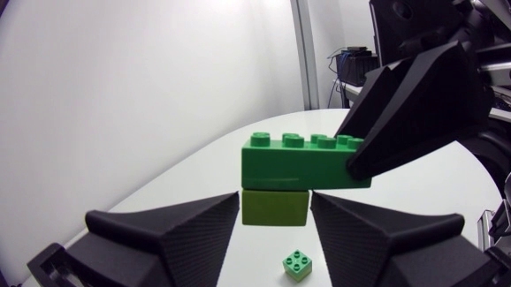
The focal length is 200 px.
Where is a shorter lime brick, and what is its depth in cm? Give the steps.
Pixel: (275, 207)
Endpoints: (241, 207), (307, 209)
Size in the image = √((307 - 241)² + (209 - 207)²) = 66 px
Actual size ≈ 3.1 cm
Depth = focal length · actual size / size in the image = 200 · 3.1 / 66 = 9.4 cm
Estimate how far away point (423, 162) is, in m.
0.44
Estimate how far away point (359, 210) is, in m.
0.06
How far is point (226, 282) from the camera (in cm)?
26.8
